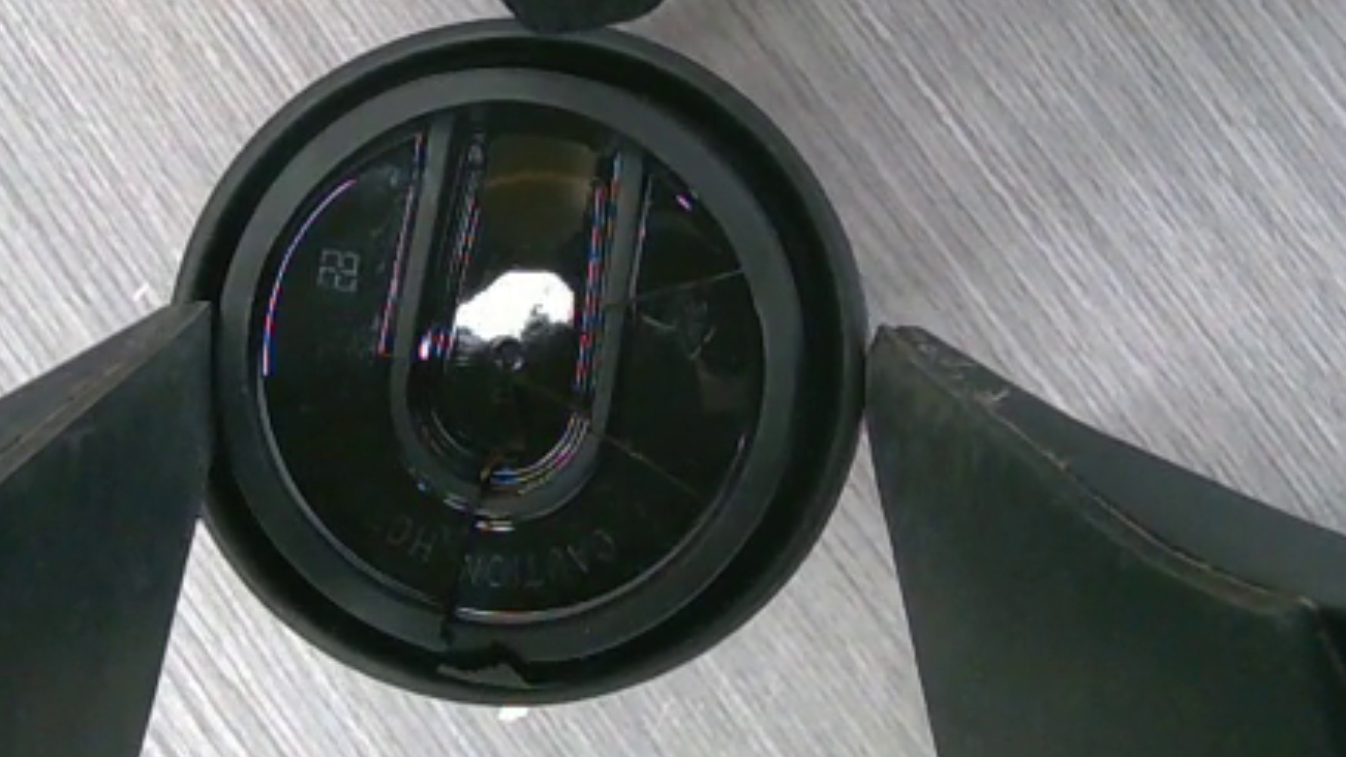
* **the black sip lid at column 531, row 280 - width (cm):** 8
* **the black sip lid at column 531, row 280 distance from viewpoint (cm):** 15
